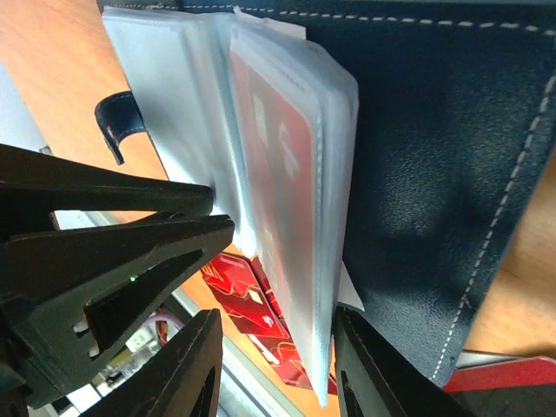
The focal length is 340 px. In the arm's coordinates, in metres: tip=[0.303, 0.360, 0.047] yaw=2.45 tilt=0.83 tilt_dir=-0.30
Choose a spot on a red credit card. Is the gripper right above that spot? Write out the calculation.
Red credit card: pixel (532, 371)
Going straight down, the gripper lands at: (308, 298)
Error right in the image ≈ 0.054 m
Error up in the image ≈ 0.003 m
Image right, in the arm's axes = (cos(yaw), sin(yaw)) = (cos(2.45), sin(2.45)) = (-0.770, 0.638)
Image up, in the arm's axes = (-sin(yaw), cos(yaw)) = (-0.638, -0.770)
Move = error right × image right + error up × image up = 0.054 × (-0.770, 0.638) + 0.003 × (-0.638, -0.770) = (-0.043, 0.032) m
Target = tip + move = (0.303, 0.360) + (-0.043, 0.032) = (0.260, 0.392) m
Length of the move = √((-0.043)² + 0.032²) = 0.054 m
Lined up (within 0.02 m)? 0.054 ≥ 0.02, so no
